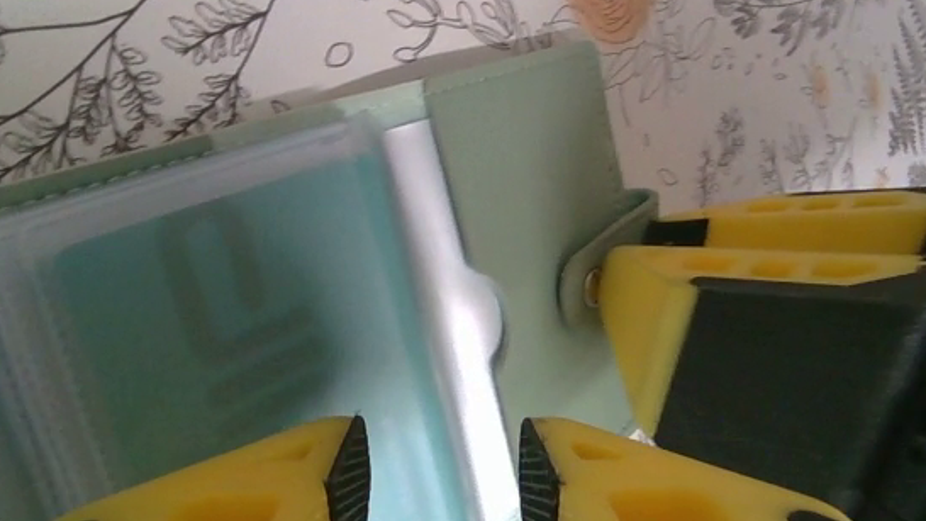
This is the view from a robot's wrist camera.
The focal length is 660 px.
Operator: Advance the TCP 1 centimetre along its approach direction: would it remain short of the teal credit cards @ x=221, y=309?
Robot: yes
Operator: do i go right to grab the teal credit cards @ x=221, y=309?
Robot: no
